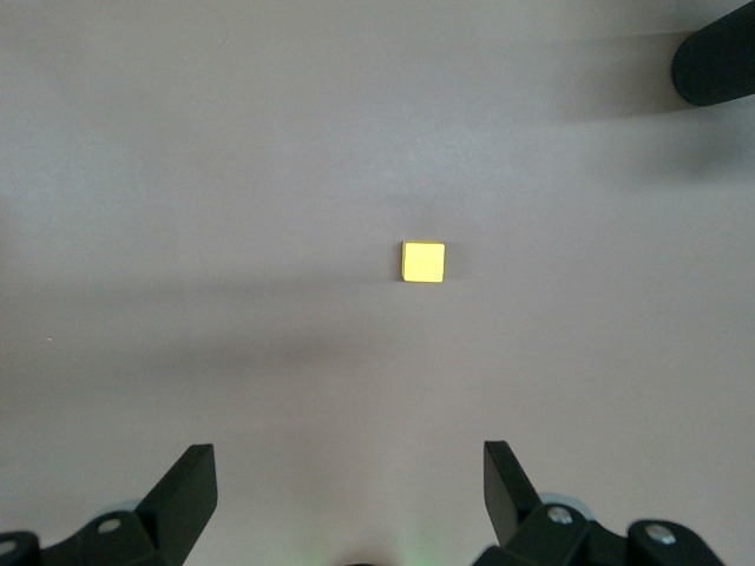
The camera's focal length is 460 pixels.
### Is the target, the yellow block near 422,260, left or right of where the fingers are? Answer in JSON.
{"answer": "right"}

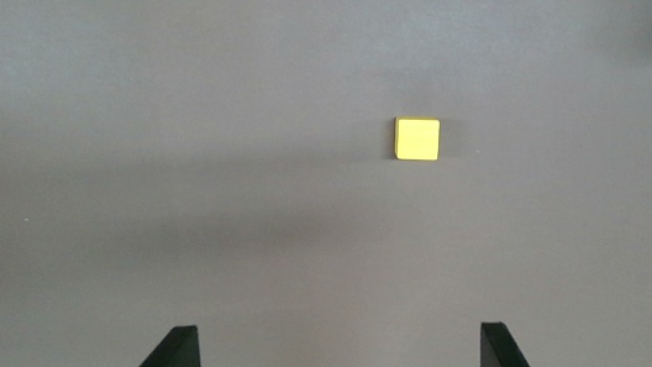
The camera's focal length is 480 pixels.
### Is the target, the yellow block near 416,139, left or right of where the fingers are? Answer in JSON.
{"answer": "right"}

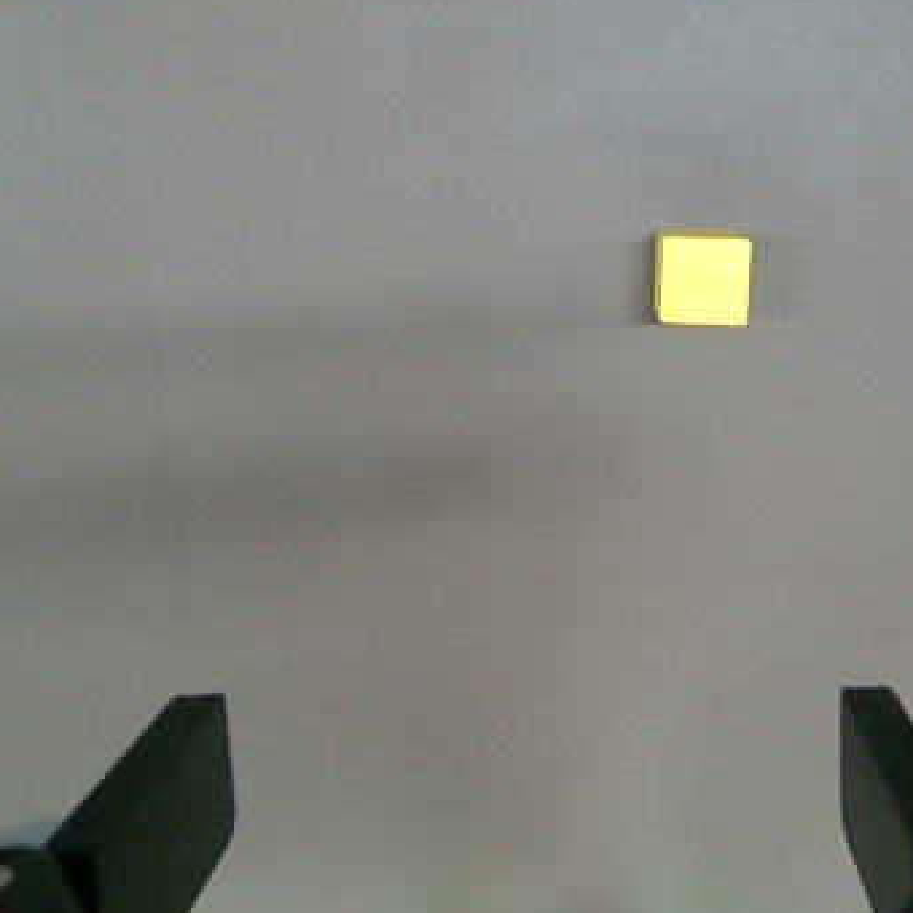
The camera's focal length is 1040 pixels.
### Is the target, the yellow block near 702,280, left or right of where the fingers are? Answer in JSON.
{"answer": "right"}

